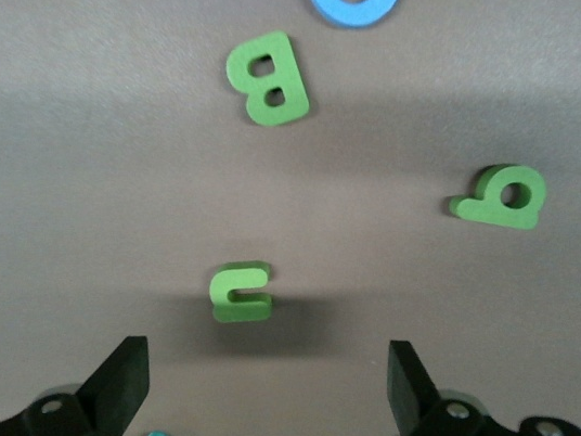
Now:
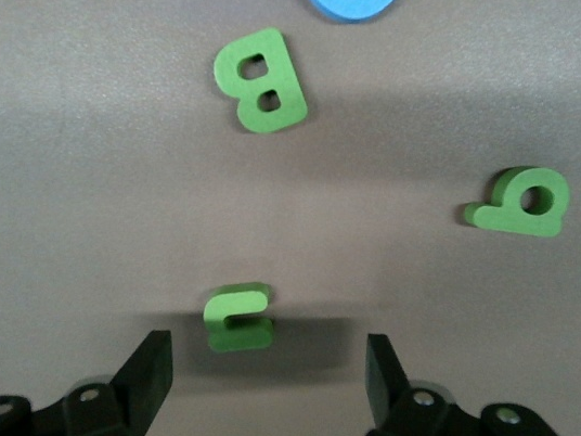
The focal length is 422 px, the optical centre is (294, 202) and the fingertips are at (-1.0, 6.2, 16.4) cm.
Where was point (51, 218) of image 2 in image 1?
[76, 196]
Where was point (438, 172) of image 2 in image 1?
[427, 167]
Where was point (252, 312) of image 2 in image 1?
[253, 287]
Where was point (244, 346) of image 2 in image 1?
[245, 318]
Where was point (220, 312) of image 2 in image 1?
[224, 287]
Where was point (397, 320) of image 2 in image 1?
[385, 301]
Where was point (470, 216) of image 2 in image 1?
[455, 208]
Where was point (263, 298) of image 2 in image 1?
[264, 275]
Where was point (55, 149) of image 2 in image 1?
[82, 134]
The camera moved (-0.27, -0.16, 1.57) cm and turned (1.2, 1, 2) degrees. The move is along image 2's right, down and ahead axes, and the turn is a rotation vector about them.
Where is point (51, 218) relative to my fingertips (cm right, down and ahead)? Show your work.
Match in image 1: (76, 196)
Lens distortion: small
Corrected for the turn = (76, 196) rotated by (-1.2, -1, -2) degrees = (67, 213)
Parallax in x = 67 − 51 = 16 px
Pixels from centre = 67 − 294 = -227 px
Depth = (focal length × move right − pixels from centre × move ahead) / parallax = (422 × (-0.27) − (-227) × 1.57) / 16 = (-113.94 − (-356.39)) / 16 = 242.45 / 16 = 15.2 cm
Right of the camera = (x − centre x) × depth / focal length = (51 − 294) × 15.2 / 422 = -8.8 cm
Down from the camera = (y − centre y) × depth / focal length = (218 − 202) × 15.2 / 422 = 0.6 cm
Offset = (right, down, depth) − fingertips = (-8.8, 0.6, 15.2) − (-1.0, 6.2, 16.4) = (-7.8, -5.6, -1.2) cm
Is that point where the fingertips would close? no
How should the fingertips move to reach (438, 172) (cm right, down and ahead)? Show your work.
Match in image 1: (427, 167)
Lens distortion: small
Corrected for the turn = (427, 167) rotated by (-1.2, -1, -2) degrees = (418, 172)
Parallax in x = 418 − 438 = -20 px
Pixels from centre = 418 − 294 = 124 px
Depth = (focal length × move right − pixels from centre × move ahead) / parallax = (422 × (-0.27) − 124 × 1.57) / (-20) = (-113.94 − 194.68) / (-20) = -308.62 / (-20) = 15.4 cm
Right of the camera = (x − centre x) × depth / focal length = (438 − 294) × 15.4 / 422 = 5.3 cm
Down from the camera = (y − centre y) × depth / focal length = (172 − 202) × 15.4 / 422 = -1.1 cm
Offset = (right, down, depth) − fingertips = (5.3, -1.1, 15.4) − (-1.0, 6.2, 16.4) = (6.3, -7.3, -1.0) cm
Is that point where the fingertips would close? no
